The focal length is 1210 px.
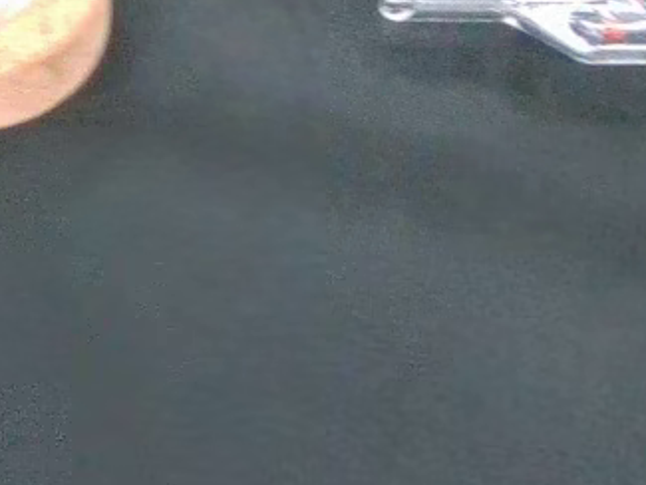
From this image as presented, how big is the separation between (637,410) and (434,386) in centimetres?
5.7

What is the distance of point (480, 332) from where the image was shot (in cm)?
33.0

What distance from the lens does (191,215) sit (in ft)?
1.074

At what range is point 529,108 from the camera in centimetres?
35.9

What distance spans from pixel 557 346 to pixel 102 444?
125mm

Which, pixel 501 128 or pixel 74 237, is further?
pixel 501 128

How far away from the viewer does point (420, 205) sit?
0.341 m

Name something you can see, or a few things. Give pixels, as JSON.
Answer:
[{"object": "small clear glass scoop", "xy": [587, 4]}]

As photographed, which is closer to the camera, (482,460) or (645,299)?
(482,460)

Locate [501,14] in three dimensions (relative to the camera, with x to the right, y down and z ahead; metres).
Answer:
(0.052, -0.067, 0.355)

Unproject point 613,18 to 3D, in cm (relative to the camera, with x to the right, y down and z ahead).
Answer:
(8.5, -6.6, 35.4)

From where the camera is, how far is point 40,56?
307 millimetres

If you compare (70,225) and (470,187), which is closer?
(70,225)

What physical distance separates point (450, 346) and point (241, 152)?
0.259 feet

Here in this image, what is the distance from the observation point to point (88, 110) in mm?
333

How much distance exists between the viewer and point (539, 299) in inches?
13.27

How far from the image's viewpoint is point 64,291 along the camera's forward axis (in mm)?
314

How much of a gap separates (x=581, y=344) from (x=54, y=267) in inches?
5.65
